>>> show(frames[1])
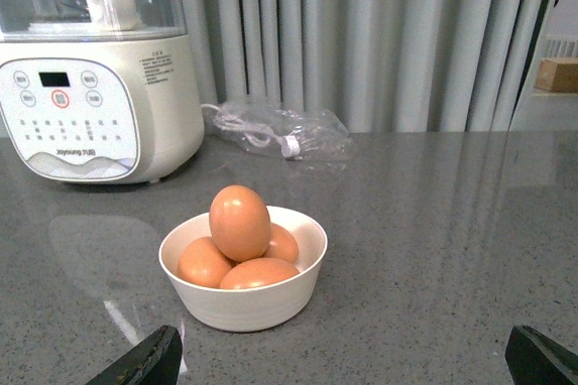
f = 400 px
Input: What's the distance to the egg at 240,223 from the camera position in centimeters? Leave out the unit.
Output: 26.2
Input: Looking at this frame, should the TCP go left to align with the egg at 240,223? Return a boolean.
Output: true
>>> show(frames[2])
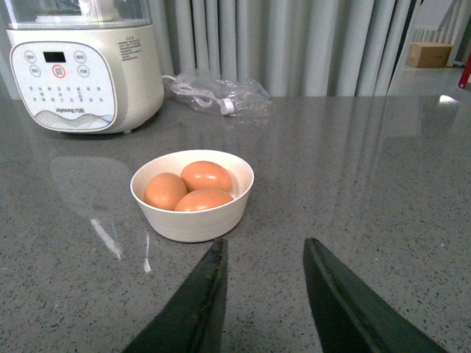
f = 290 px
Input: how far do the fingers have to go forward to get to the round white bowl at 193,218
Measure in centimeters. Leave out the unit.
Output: 11.6
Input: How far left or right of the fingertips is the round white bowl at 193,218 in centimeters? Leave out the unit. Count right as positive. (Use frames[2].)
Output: -4.3
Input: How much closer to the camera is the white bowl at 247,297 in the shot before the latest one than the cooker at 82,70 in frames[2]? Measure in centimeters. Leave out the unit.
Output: 17.5
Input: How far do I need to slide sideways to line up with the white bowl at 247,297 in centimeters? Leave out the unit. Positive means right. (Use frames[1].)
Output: -4.2
